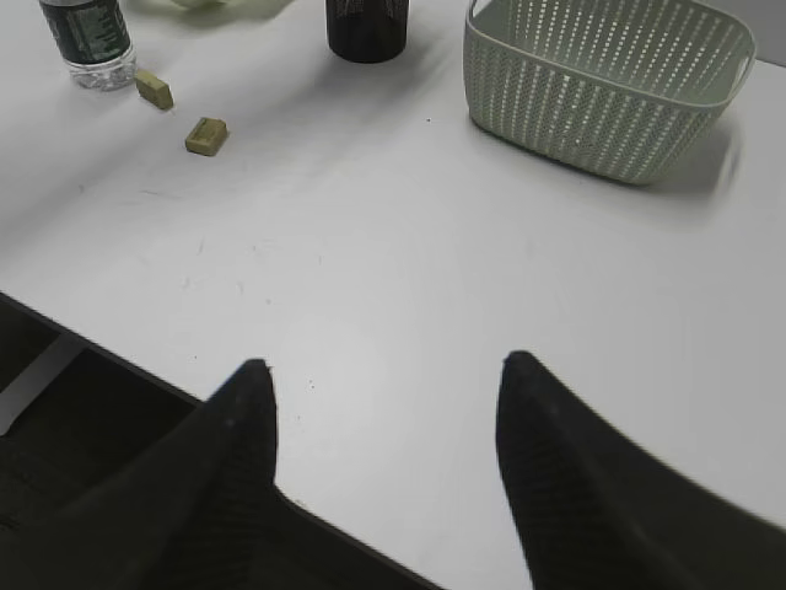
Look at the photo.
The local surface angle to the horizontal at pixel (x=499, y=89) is 85°.
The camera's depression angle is 55°.
